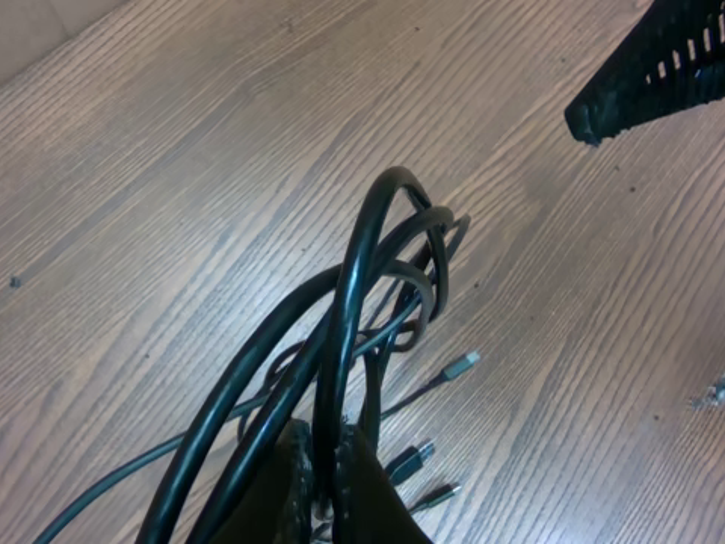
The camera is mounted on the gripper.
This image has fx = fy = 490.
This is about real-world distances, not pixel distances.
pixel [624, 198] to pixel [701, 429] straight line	219 mm
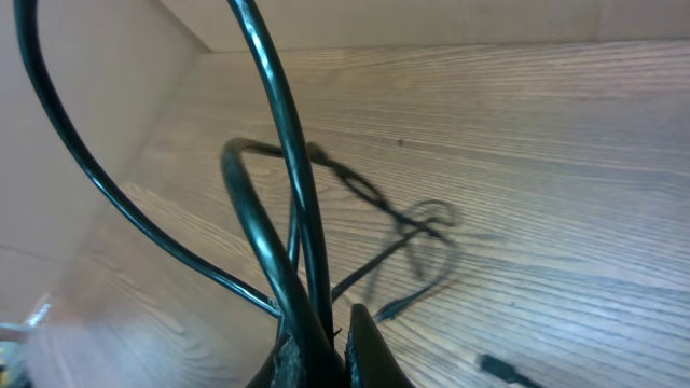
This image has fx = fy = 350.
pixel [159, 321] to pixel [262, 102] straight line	431 mm
